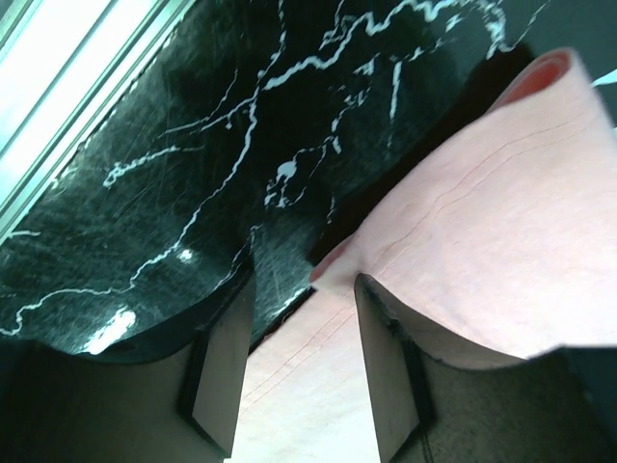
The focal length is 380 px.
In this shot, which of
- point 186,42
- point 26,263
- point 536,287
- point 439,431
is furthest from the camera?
point 536,287

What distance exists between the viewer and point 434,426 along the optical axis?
0.06 metres

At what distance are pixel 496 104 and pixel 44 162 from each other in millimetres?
147

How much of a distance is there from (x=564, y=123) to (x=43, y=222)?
17.8cm

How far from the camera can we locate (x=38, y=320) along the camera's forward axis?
146 mm

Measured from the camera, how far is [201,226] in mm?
137

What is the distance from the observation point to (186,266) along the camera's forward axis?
0.14 metres

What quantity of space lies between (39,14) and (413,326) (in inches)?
4.93

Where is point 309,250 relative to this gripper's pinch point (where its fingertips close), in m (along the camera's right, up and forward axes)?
(0.002, 0.013, 0.002)

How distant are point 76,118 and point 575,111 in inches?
6.17

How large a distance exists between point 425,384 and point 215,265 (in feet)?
0.33

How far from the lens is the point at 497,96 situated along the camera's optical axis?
13.0 cm

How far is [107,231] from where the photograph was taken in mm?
131

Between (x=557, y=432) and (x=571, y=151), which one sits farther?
(x=571, y=151)

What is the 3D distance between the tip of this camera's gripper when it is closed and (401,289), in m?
0.05

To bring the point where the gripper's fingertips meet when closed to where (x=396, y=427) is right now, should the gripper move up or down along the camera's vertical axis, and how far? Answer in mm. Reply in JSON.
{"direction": "down", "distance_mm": 26}

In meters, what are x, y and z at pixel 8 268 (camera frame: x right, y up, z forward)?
(-0.107, -0.012, 0.132)

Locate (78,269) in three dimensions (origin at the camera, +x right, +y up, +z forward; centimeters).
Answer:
(-8.5, -1.3, 13.7)

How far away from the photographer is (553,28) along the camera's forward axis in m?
0.12

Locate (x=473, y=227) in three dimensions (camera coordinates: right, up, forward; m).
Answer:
(0.067, 0.003, 0.154)

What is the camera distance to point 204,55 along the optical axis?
10.8 cm

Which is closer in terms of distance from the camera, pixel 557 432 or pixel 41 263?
pixel 557 432

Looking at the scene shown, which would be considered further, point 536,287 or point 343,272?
point 536,287

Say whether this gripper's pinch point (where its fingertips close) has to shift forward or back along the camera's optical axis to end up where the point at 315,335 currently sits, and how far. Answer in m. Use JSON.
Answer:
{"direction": "forward", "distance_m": 0.028}

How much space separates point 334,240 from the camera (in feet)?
0.50

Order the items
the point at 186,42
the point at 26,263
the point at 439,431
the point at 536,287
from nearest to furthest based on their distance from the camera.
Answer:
the point at 439,431
the point at 186,42
the point at 26,263
the point at 536,287

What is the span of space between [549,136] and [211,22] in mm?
116
